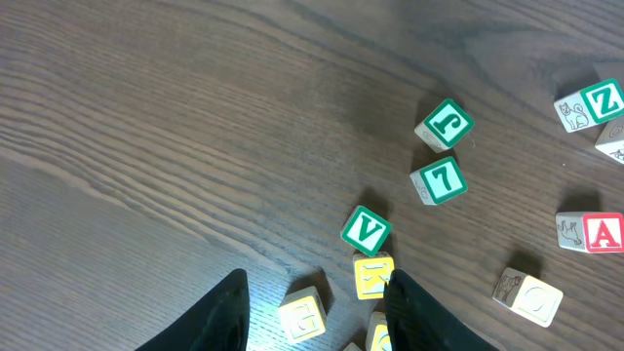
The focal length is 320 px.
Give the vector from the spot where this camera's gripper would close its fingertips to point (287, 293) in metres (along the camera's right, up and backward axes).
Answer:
(-0.023, -0.070, -0.182)

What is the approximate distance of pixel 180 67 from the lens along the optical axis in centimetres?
30.1

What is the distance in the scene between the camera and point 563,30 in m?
0.28

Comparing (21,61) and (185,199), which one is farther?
(21,61)

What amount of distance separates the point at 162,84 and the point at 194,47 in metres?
0.05

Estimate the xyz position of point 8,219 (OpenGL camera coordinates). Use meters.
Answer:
(-0.290, -0.042, -0.298)

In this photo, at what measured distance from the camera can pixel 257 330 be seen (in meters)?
0.28

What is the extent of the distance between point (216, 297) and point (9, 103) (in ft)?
1.23

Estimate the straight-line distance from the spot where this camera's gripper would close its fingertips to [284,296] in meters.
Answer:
0.19

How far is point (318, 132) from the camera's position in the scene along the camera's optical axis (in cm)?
28.7

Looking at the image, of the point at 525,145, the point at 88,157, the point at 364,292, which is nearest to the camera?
the point at 364,292

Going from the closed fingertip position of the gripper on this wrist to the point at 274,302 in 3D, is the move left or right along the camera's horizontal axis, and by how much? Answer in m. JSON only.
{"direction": "left", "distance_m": 0.034}

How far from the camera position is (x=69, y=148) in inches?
11.82

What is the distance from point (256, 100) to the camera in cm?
29.3

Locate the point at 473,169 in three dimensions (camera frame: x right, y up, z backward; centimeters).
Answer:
(13.9, 0.6, -27.6)

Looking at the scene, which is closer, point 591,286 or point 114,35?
point 591,286

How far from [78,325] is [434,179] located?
338 millimetres

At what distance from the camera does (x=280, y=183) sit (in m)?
0.28

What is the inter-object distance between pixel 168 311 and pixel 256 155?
0.16 meters

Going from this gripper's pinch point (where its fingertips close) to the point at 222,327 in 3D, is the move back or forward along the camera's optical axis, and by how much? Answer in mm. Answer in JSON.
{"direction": "back", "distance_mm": 21}

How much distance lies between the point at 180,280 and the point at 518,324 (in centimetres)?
29.4

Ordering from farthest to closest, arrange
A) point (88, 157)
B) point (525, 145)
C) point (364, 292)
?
point (88, 157) > point (525, 145) > point (364, 292)

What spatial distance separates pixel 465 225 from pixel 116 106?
34.0cm

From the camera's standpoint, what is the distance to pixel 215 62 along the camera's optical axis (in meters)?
0.30

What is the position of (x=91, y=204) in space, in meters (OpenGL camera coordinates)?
(-0.209, -0.027, -0.294)

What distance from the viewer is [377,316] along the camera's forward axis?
10.38 inches
